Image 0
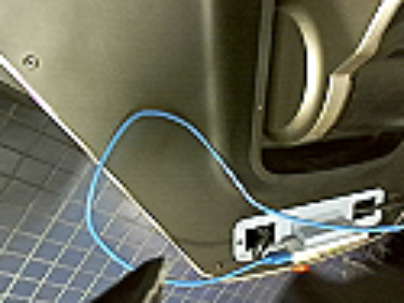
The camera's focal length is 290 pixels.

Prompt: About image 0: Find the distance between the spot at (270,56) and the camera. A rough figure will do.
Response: 24 cm

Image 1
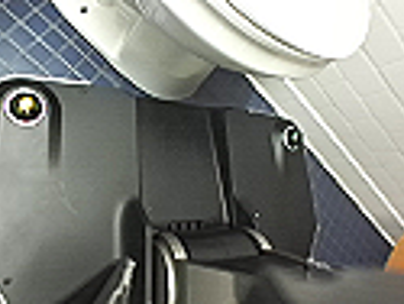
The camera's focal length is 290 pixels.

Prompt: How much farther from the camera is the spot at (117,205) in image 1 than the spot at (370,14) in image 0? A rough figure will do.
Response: 26 cm

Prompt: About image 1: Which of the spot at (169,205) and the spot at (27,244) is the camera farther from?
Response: the spot at (169,205)

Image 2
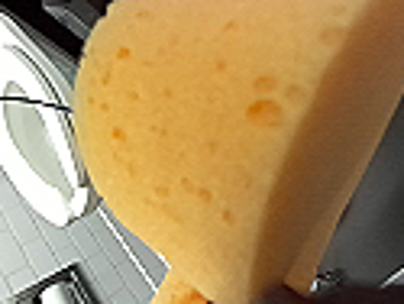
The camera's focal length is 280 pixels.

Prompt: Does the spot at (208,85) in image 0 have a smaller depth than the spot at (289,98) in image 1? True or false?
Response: true

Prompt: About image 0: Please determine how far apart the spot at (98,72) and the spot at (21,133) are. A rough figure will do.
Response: 37 cm

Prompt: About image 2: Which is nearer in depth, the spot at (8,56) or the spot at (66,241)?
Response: the spot at (8,56)

